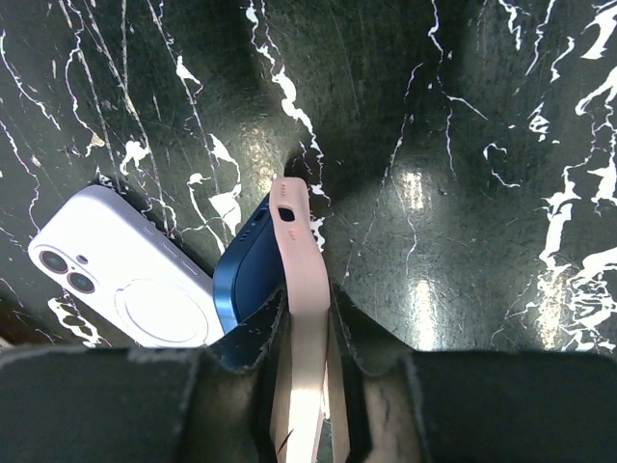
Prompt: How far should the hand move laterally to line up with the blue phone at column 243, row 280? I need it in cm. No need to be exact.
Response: Left by 2 centimetres.

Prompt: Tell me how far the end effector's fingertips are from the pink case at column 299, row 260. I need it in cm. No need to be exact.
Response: 4 centimetres.

